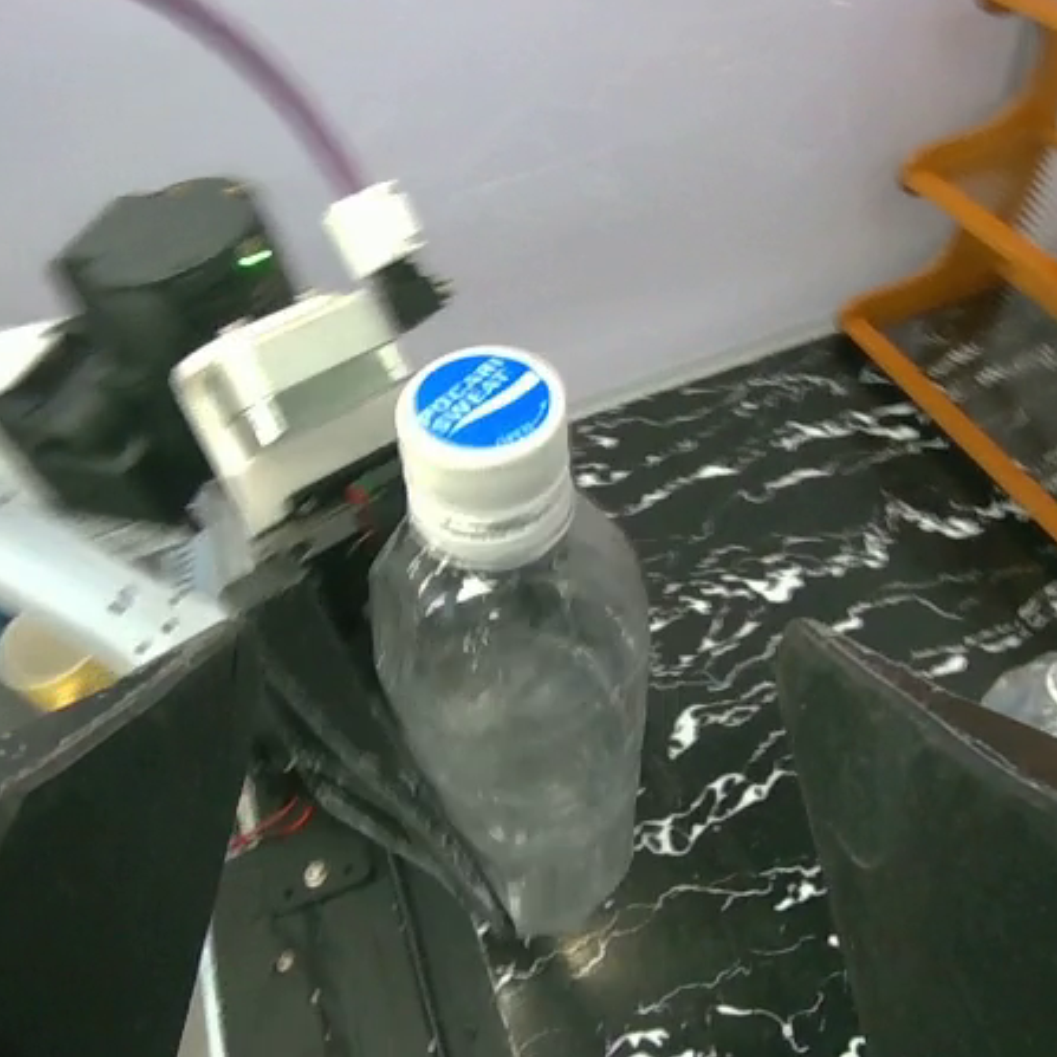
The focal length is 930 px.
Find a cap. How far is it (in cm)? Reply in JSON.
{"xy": [481, 419], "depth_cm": 15.4}
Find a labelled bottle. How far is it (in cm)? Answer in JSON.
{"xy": [507, 599], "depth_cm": 17.2}
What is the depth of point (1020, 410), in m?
0.777
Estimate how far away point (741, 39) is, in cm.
70.6
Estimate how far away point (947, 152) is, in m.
0.743
